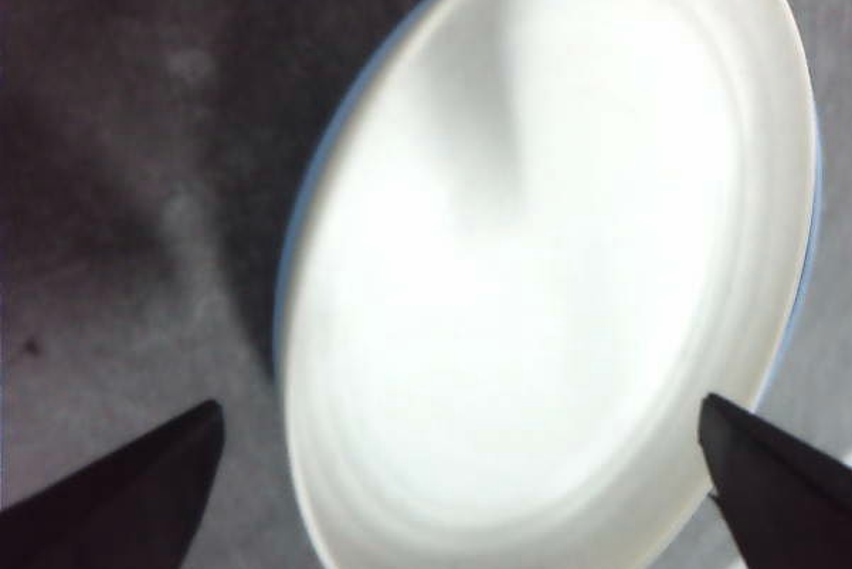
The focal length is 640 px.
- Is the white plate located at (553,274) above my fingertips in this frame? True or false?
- true
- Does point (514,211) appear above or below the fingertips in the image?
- above
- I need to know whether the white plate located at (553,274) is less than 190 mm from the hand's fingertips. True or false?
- true
